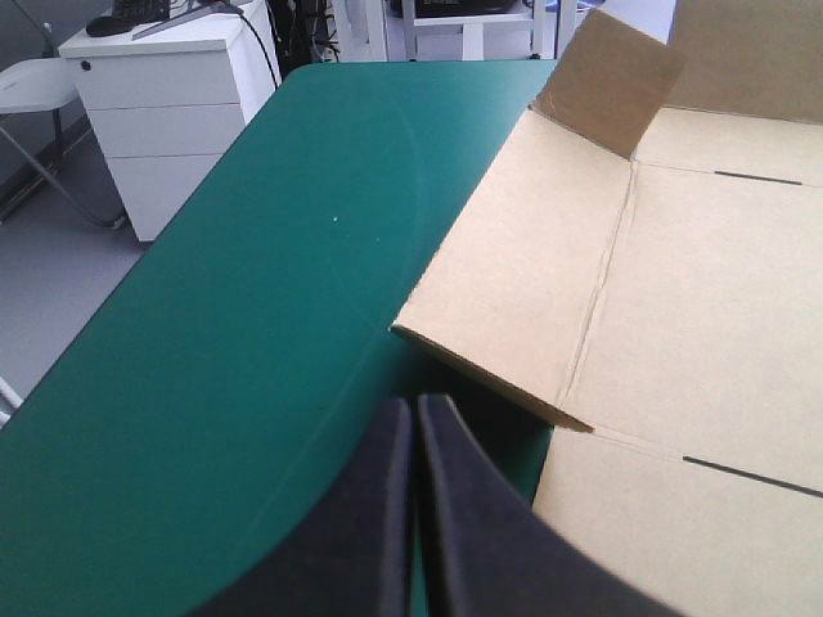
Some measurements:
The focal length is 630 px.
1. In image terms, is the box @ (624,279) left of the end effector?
No
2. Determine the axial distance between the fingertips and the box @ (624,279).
~11 inches
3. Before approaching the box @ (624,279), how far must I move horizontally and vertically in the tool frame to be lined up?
Right by 6 inches / down by 3 inches
